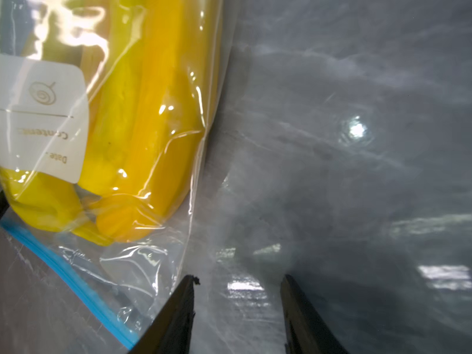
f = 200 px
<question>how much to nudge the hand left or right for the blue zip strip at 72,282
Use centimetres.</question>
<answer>Left by 16.7 centimetres</answer>
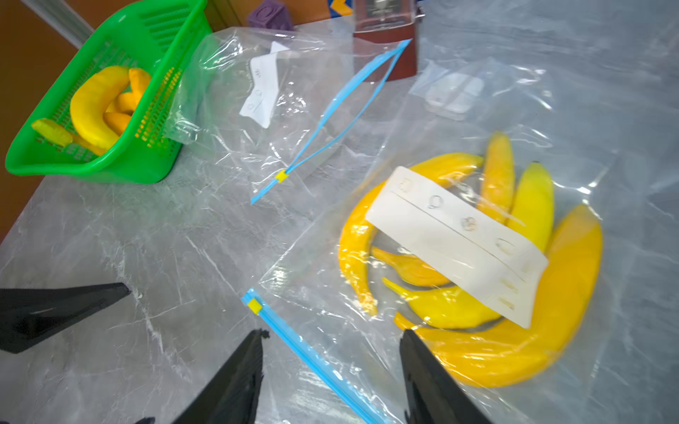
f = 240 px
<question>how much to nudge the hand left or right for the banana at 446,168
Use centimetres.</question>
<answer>Right by 11.6 centimetres</answer>
